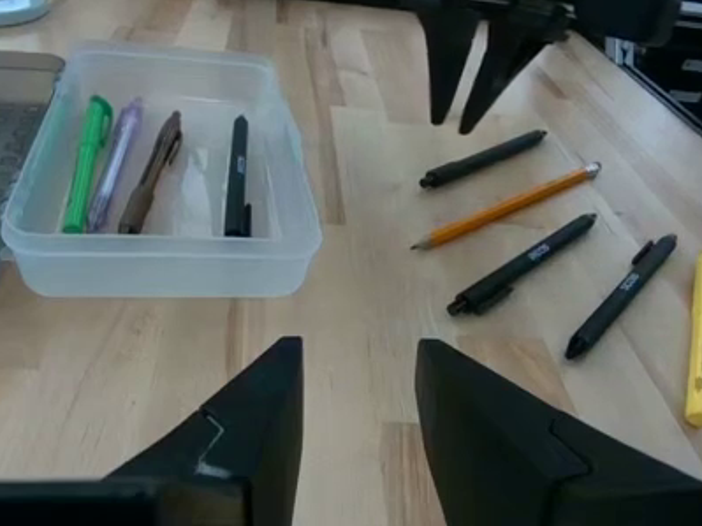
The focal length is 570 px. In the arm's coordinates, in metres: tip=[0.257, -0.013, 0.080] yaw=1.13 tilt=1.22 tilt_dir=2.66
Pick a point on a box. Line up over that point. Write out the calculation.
Box: pixel (166, 178)
Going straight down, the gripper lands: below the picture
Error right in the picture ≈ -0.085 m
Error up in the picture ≈ 0.223 m
Picture right, in the arm's axes = (cos(yaw), sin(yaw)) = (cos(1.13), sin(1.13)) = (0.427, 0.904)
Picture up, in the arm's axes = (-sin(yaw), cos(yaw)) = (-0.904, 0.427)
Move = error right × picture right + error up × picture up = -0.085 × (0.427, 0.904) + 0.223 × (-0.904, 0.427) = (-0.238, 0.018) m
Goal = tip + move = (0.257, -0.013) + (-0.238, 0.018) = (0.019, 0.005) m
Length of the move = √((-0.238)² + 0.018²) = 0.239 m
Lined up before moving (within 0.02 m)? 0.239 ≥ 0.02, so no
